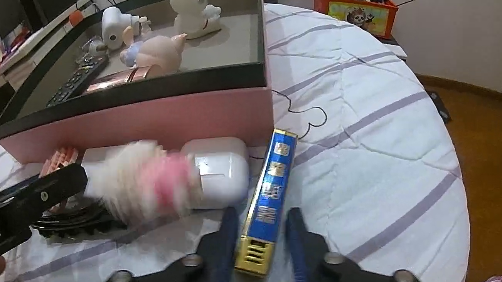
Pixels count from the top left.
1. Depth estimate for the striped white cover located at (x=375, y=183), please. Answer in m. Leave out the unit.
0.126
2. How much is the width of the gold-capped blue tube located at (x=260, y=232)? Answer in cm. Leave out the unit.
1.5
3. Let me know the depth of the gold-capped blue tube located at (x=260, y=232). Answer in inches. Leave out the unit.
4.2
